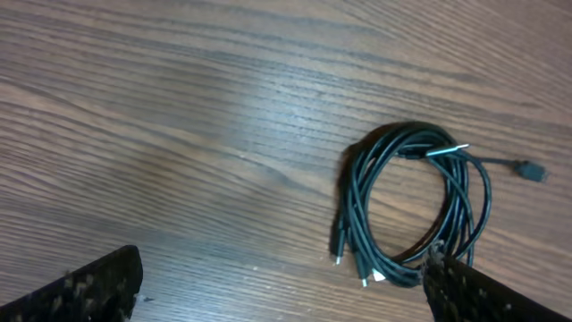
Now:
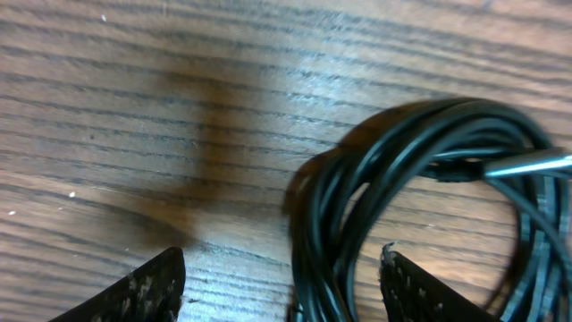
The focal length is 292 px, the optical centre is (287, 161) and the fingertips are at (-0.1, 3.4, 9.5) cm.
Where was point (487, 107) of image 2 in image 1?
[427, 126]
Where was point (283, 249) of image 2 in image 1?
[332, 189]
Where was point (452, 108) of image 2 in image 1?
[411, 126]
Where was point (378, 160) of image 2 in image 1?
[380, 147]
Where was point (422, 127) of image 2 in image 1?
[398, 133]
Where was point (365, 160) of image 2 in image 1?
[374, 147]
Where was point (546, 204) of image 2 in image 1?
[457, 174]
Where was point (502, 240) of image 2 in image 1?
[438, 194]
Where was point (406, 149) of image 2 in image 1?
[392, 142]
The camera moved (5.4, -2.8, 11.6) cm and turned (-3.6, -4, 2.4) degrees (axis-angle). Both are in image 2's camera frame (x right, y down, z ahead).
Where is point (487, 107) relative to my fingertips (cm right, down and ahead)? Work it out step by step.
In image 1: (427, 126)
Lens distortion: small, but the point shifts too little to triangulate reliably
Depth by eye ≈ 10.1 cm
Right of the camera = (x - centre x) · depth / focal length = (487 - 287) · 10.1 / 292 = 6.9 cm
Down from the camera = (y - centre y) · depth / focal length = (107 - 161) · 10.1 / 292 = -1.9 cm
Offset = (right, down, depth) - fingertips = (6.9, -1.9, 10.1) - (-0.1, 3.4, 9.5) = (7.0, -5.3, 0.6) cm
Would the fingertips close on that exact spot? no
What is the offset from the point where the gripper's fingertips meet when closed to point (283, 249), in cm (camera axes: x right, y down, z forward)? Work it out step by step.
In image 1: (332, 189)
Lens distortion: small
Corrected for the turn = (332, 189) rotated by (3.6, 4, -2.4) degrees = (354, 168)
Shift in y = 168 - 249 = -81 px
Pixels from centre = 168 - 161 = 7 px
Depth = (focal length · move down - pixels from centre · move ahead) / shift = (292 · (-2.8) - 7 · 11.6) / (-81) = (-817.6 - 81.2) / (-81) = -898.8 / (-81) = 11.1 cm
Right of the camera = (x - centre x) · depth / focal length = (283 - 287) · 11.1 / 292 = -0.2 cm
Down from the camera = (y - centre y) · depth / focal length = (249 - 161) · 11.1 / 292 = 3.3 cm
Offset = (right, down, depth) - fingertips = (-0.2, 3.3, 11.1) - (-0.1, 3.4, 9.5) = (-0.1, -0.1, 1.6) cm
Would the fingertips close on that exact spot? maybe
